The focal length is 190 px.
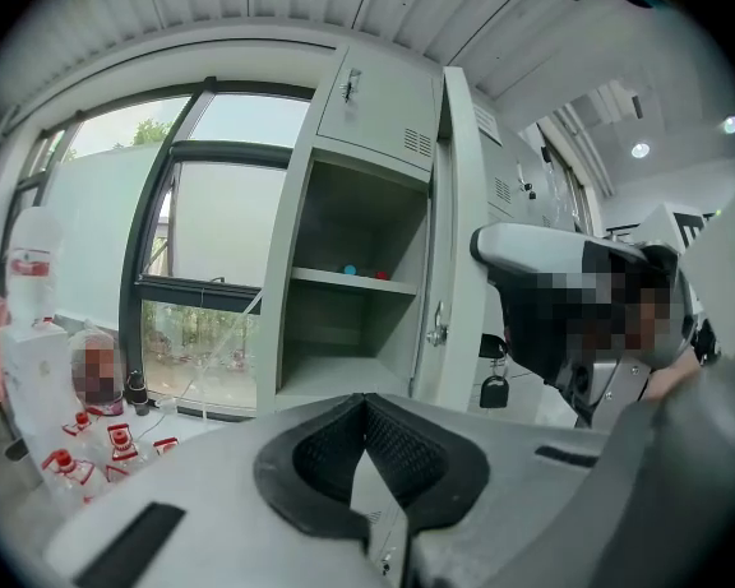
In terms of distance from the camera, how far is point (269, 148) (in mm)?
875

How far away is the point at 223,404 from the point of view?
2.704ft

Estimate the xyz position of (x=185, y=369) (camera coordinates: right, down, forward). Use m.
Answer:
(-1.117, 0.459, 0.860)

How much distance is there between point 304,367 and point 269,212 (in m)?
0.94

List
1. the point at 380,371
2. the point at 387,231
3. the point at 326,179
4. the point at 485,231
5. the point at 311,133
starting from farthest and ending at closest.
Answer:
the point at 387,231 > the point at 380,371 > the point at 326,179 > the point at 311,133 > the point at 485,231

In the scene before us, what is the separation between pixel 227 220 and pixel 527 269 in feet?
4.14

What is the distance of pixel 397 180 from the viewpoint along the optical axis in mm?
357

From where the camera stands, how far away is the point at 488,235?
0.336ft

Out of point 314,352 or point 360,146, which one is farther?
point 314,352

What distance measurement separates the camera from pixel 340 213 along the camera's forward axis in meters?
0.58

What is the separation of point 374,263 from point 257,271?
671 mm

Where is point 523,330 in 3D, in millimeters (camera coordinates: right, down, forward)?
(115, 26, 119)

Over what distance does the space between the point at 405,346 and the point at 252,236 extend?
989 mm

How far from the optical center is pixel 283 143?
3.053ft

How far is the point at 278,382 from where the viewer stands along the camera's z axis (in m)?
0.27

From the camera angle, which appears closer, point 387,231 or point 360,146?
point 360,146

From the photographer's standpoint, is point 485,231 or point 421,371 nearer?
point 485,231

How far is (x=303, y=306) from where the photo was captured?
0.65 meters

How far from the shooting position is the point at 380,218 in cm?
57.8

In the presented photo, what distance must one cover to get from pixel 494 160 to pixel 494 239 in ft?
1.93

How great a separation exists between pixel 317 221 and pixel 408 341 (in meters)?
0.52

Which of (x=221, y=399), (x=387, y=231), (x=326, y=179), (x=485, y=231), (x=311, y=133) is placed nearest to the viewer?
(x=485, y=231)

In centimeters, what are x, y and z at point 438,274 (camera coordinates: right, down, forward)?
(13.2, -3.6, 34.9)
